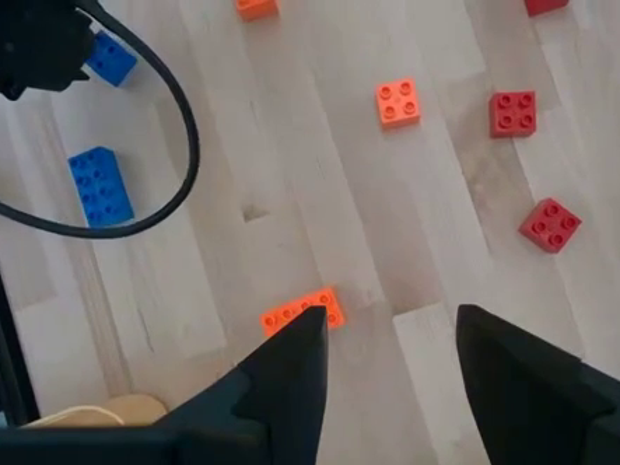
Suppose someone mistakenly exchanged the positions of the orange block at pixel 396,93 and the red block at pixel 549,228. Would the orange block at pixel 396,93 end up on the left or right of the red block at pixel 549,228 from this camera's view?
right

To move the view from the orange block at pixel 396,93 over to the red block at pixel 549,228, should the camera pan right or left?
right

